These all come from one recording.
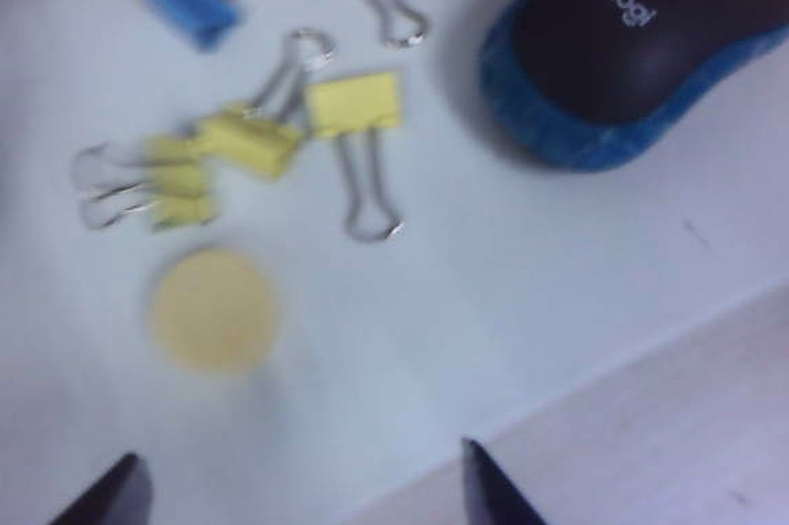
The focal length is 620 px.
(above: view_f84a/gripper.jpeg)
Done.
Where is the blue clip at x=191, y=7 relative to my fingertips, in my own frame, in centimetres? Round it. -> 5 cm to the left, 4 cm up and 14 cm forward to reach the blue clip at x=191, y=7.
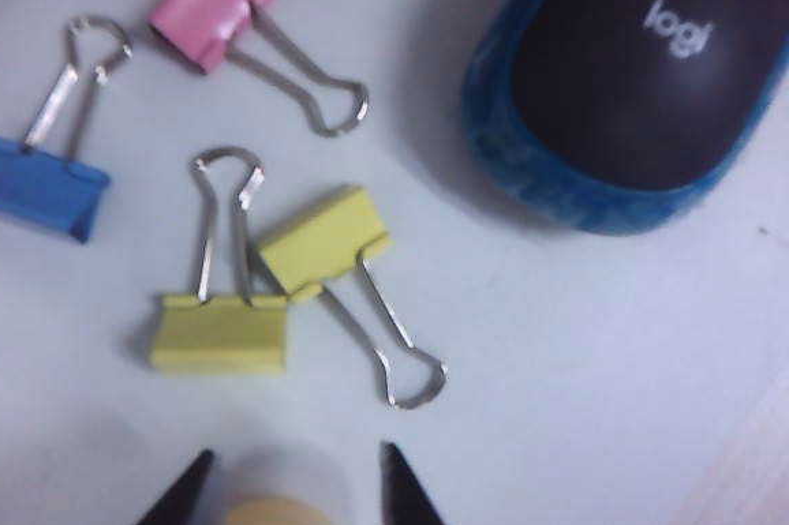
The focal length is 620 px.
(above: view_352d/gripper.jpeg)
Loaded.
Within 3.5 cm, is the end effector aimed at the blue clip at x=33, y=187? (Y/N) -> N
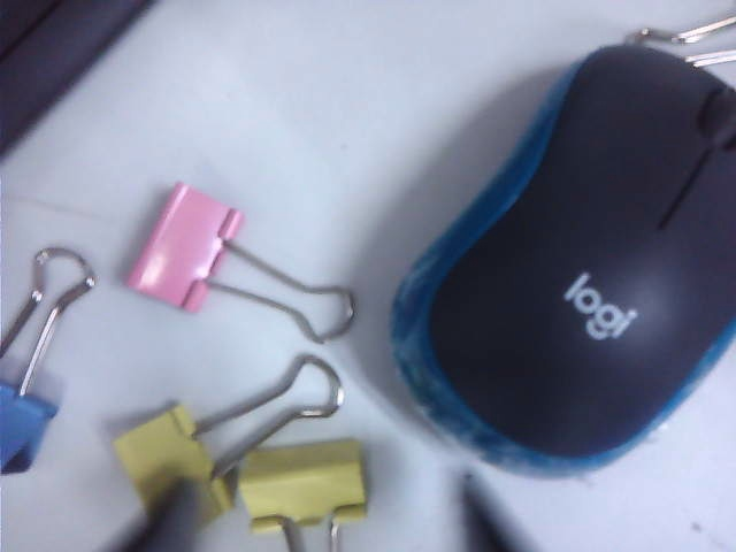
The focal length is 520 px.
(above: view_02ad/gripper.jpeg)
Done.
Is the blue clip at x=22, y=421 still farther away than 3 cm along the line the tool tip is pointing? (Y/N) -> N
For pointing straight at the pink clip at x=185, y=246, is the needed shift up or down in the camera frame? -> Needs to go up.
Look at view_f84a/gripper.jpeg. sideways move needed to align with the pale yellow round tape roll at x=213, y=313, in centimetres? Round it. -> Around 3 cm to the left.
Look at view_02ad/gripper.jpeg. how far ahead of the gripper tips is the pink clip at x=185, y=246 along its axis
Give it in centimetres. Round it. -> About 4 cm along the axis.
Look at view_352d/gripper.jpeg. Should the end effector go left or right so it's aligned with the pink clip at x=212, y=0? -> Hmm, left.
